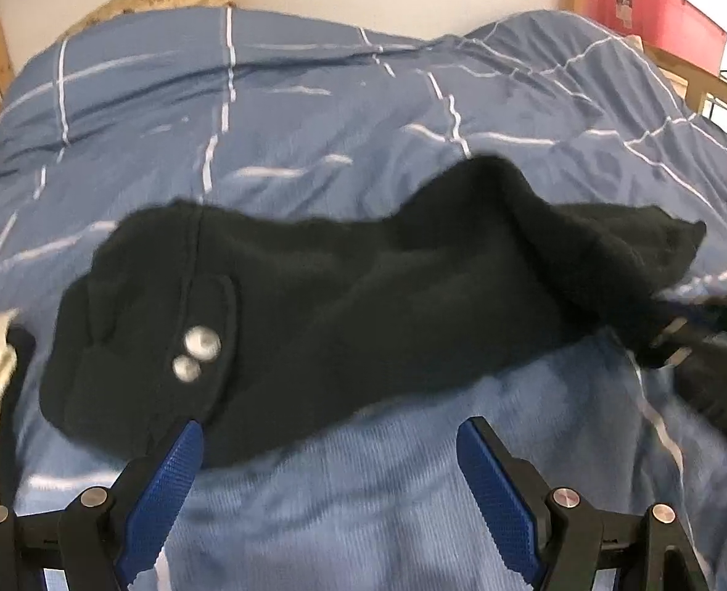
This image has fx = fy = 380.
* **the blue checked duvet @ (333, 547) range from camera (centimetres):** 14
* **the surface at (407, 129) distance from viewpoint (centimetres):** 39
